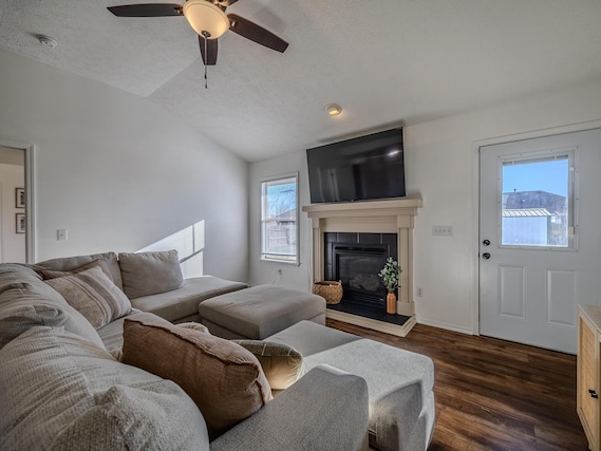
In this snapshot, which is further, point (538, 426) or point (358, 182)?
point (358, 182)

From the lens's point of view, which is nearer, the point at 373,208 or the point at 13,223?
the point at 373,208

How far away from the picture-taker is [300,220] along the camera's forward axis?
4058mm

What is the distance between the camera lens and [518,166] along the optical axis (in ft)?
7.75

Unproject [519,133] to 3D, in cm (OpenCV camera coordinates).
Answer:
(204, -86, 234)

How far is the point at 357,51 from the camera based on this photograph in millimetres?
2141

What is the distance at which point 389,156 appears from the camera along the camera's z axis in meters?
3.00

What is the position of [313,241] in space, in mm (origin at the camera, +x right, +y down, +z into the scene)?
(198, 231, 3806)

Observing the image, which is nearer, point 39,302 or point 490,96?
point 39,302

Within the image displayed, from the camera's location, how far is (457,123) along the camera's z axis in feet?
8.74

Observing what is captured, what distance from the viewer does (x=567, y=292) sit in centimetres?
217

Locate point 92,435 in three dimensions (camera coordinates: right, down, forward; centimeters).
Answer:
(-30, 30, 38)

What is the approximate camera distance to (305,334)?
166 centimetres

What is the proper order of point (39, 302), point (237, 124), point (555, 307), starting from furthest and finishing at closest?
point (237, 124)
point (555, 307)
point (39, 302)

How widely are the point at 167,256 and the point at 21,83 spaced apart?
84.4 inches

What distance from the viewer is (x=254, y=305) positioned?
7.24 feet

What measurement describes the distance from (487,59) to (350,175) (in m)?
1.72

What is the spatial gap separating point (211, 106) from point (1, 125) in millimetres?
1934

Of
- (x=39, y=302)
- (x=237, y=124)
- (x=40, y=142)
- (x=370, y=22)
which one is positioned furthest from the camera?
(x=237, y=124)

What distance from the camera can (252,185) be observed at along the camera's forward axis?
4.63 meters

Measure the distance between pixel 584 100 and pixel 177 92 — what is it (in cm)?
402

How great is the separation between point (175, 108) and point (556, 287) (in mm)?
4602

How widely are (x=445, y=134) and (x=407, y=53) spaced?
1053 millimetres
